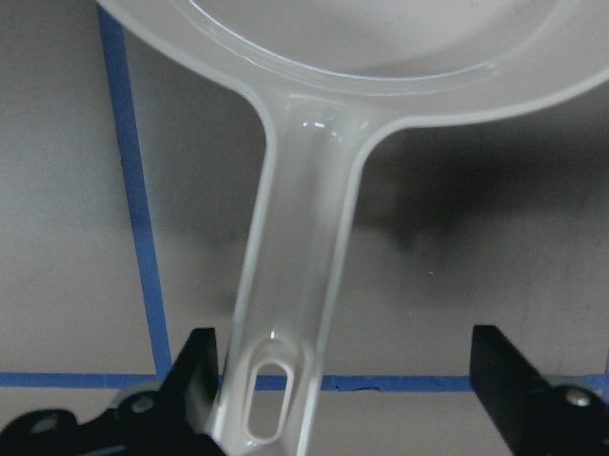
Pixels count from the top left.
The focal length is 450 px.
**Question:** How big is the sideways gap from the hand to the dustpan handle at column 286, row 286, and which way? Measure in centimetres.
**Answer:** Around 2.1 centimetres to the left.

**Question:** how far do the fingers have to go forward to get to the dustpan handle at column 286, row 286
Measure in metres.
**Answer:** Approx. 0.012 metres.

